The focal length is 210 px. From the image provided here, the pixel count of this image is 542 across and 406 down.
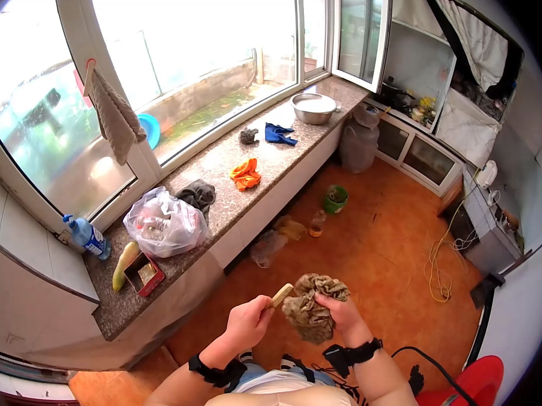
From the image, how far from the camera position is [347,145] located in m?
1.65

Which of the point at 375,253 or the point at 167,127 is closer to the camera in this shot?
the point at 375,253

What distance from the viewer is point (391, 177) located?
71.31 inches

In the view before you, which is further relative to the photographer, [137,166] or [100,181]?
[100,181]

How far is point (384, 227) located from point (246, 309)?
1.58 m

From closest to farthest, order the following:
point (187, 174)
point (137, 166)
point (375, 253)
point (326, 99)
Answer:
1. point (137, 166)
2. point (187, 174)
3. point (326, 99)
4. point (375, 253)

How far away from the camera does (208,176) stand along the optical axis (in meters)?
0.89

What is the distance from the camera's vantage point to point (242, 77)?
115.87 inches

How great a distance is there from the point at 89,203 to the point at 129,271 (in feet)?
5.34

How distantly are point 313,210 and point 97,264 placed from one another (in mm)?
1444

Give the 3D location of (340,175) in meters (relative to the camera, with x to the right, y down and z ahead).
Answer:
(0.627, -0.246, 1.799)

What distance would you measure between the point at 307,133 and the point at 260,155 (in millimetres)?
294

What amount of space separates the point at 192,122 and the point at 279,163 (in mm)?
2116

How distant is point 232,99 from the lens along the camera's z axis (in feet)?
9.57

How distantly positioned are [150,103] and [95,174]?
1122 mm

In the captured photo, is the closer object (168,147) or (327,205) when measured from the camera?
(327,205)

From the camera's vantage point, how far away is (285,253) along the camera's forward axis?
4.606 ft

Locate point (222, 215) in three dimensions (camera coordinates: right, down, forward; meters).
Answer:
(-0.181, 0.049, 0.768)

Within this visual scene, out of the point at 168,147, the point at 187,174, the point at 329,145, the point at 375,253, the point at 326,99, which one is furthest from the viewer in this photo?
the point at 168,147

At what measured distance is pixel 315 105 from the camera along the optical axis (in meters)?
1.07

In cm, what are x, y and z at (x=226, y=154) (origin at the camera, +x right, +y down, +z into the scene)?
(-21.5, -23.6, 97.3)

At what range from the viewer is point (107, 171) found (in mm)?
1567

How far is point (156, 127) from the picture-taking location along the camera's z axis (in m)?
2.12
